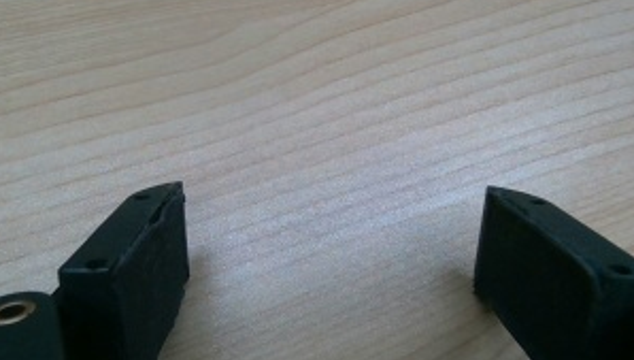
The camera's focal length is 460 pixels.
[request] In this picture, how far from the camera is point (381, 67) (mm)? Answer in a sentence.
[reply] Seen from the camera, point (381, 67) lies at a depth of 142 mm.
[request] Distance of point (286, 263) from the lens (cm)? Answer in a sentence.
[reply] Point (286, 263) is at a depth of 10.7 cm.
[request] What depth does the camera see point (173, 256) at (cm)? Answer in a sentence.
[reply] The range from the camera to point (173, 256) is 8.1 cm.
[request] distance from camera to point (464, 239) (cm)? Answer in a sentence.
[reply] Relative to the camera, point (464, 239) sits at a depth of 11.3 cm.
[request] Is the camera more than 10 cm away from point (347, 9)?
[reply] Yes.
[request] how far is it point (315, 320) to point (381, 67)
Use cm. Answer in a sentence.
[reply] The estimated distance from point (381, 67) to point (315, 320) is 7.9 cm.
